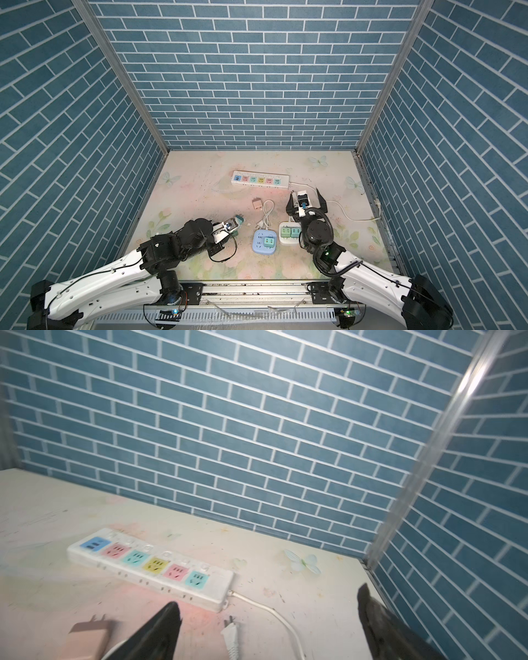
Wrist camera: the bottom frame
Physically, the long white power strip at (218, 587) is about 309 mm in length.
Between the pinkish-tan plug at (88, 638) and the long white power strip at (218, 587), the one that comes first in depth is the pinkish-tan plug.
